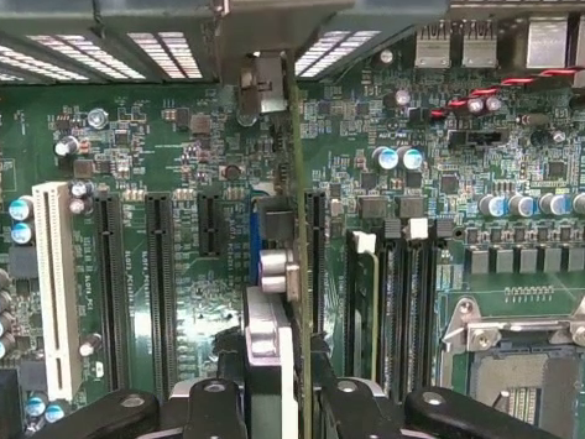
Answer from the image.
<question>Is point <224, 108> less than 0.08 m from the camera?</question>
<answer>Nope.</answer>
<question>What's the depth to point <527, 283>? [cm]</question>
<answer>Roughly 21.9 cm from the viewpoint.</answer>
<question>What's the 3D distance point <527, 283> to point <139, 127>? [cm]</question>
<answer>approx 17.7 cm</answer>
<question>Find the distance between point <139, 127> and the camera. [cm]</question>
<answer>Around 18.8 cm.</answer>
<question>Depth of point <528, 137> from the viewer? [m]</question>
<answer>Roughly 0.208 m from the viewpoint.</answer>
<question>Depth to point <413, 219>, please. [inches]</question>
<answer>It's about 7.5 in away.</answer>
